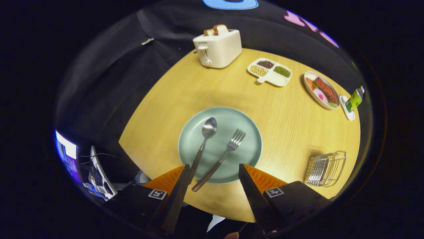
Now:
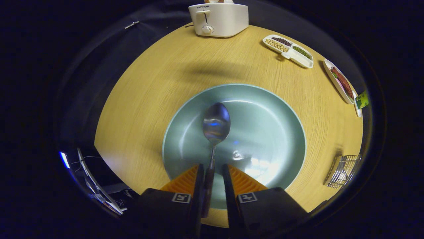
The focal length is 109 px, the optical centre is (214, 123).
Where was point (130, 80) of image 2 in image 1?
[153, 99]
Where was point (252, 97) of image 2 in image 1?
[229, 114]
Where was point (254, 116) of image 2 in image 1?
[229, 125]
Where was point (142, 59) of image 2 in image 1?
[161, 83]
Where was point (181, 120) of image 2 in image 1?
[188, 127]
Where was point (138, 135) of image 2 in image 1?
[160, 137]
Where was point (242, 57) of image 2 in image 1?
[229, 86]
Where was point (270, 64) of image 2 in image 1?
[248, 89]
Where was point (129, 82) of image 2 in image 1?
[152, 101]
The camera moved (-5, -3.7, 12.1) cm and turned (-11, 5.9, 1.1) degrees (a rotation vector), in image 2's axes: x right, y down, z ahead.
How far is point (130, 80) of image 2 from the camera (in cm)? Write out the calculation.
Match in image 1: (153, 99)
Lens distortion: too large to triangulate
Depth ≈ 23.7 cm
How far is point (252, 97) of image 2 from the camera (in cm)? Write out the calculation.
Match in image 1: (229, 114)
Lens distortion: too large to triangulate
Depth ≈ 16.0 cm
